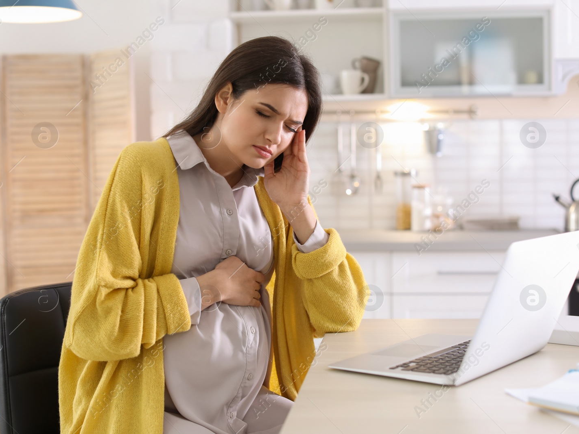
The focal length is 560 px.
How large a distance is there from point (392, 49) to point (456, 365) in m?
2.08

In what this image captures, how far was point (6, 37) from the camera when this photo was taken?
10.0 ft

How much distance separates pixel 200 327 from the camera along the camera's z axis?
42.5 inches

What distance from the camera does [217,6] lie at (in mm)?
2744

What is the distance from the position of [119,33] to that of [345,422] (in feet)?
9.26

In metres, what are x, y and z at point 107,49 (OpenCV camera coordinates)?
(-0.97, -0.89, 2.99)

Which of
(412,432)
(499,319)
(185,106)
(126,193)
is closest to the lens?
(412,432)

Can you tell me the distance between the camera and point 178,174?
1.16 m

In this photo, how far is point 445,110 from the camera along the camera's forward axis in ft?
9.74

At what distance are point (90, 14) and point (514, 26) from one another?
2168mm

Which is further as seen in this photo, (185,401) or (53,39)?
(53,39)

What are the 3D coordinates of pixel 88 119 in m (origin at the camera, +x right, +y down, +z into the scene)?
(-1.02, -0.50, 2.86)

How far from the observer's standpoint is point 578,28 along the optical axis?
261 centimetres

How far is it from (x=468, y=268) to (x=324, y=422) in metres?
1.94

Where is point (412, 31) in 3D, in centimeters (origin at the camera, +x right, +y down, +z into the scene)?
(59, -88, 269)

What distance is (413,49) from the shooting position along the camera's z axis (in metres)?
2.70

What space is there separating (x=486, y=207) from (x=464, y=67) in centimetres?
76

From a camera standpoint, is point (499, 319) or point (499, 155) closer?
point (499, 319)

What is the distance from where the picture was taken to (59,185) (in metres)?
2.87

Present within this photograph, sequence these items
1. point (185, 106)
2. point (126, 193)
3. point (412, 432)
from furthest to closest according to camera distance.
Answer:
point (185, 106)
point (126, 193)
point (412, 432)

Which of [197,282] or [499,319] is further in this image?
[197,282]

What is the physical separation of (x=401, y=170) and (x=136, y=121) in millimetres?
1433

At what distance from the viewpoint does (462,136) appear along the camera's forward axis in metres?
2.97
